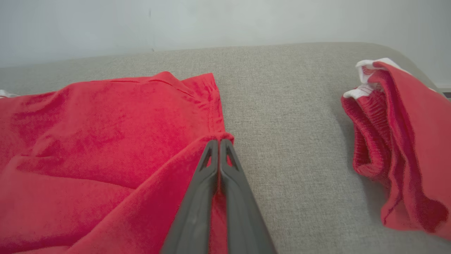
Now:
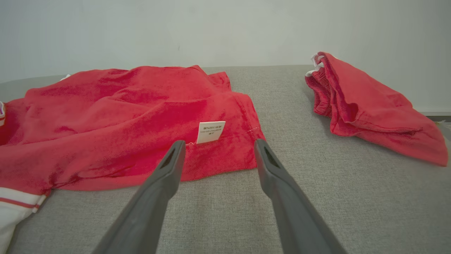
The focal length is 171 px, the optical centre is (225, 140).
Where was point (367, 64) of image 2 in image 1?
[405, 33]
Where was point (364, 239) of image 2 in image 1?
out of view
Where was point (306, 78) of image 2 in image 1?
[343, 100]
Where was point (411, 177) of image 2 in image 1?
out of view
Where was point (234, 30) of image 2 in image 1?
out of view
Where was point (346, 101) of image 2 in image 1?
[425, 191]
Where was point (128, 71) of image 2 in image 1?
[54, 94]
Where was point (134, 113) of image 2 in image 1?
[60, 199]
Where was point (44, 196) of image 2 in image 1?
out of view
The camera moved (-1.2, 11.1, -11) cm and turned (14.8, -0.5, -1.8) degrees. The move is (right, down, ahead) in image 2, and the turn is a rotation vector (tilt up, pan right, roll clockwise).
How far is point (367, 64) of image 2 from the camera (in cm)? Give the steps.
Same point in image 1: (405, 33)
Lens distortion: too large to triangulate
Estimated depth ≈ 57.2 cm
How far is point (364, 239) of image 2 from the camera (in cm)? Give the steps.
Same point in image 1: out of view, so can't triangulate
Estimated depth ≈ 14.9 cm
